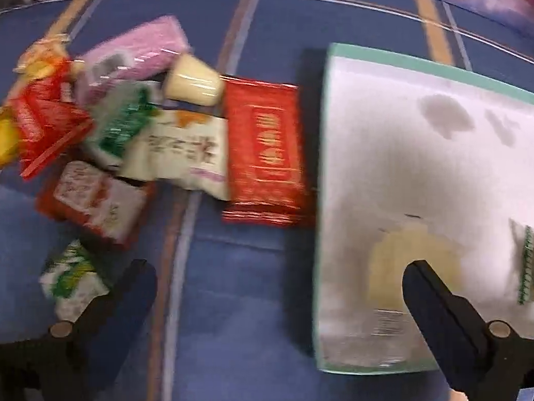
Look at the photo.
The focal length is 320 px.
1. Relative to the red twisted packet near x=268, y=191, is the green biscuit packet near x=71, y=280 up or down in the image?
down
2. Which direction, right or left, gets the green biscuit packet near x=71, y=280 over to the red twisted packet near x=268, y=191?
right
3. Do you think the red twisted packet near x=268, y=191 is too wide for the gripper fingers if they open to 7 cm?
No
